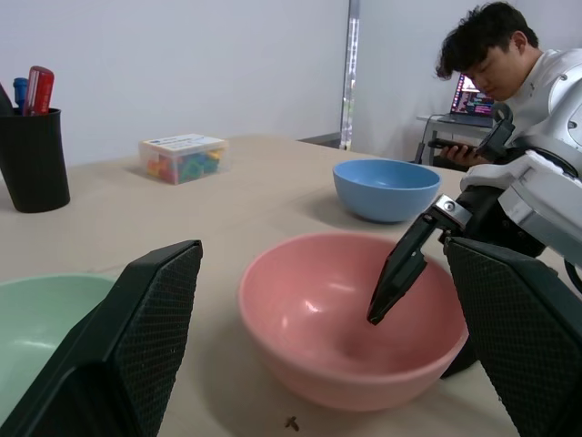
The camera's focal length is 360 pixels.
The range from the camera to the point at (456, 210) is 20 centimetres.
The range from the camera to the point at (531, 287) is 7 centimetres.
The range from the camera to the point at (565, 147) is 19 centimetres.
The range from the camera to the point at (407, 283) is 21 centimetres.
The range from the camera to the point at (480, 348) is 8 centimetres.
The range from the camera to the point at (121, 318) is 6 centimetres.
